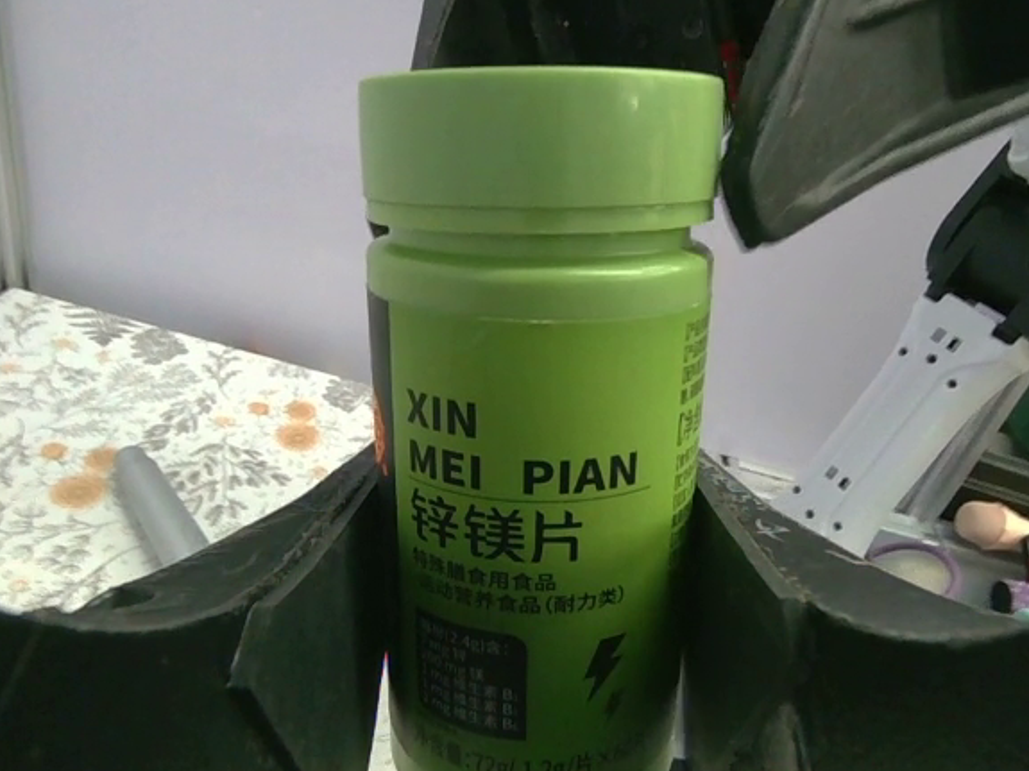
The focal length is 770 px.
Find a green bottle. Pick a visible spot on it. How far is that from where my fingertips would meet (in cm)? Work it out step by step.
Where the fingertips would meet: at (534, 459), depth ≈ 14.9 cm
Green bottle: at (539, 167), depth ≈ 8.5 cm
Ahead = object depth - fingertip depth = 8.5 - 14.9 = -6.4 cm
Right of the fingertips ≈ 0.1 cm
Down from the fingertips ≈ -4.0 cm
Distance = sqrt(ahead^2 + right^2 + down^2) = sqrt((-6.4)^2 + 0.1^2 + (-4.0)^2) = 7.5 cm
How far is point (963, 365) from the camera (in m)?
0.439
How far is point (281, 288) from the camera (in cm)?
81.9
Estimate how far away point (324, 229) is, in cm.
78.1
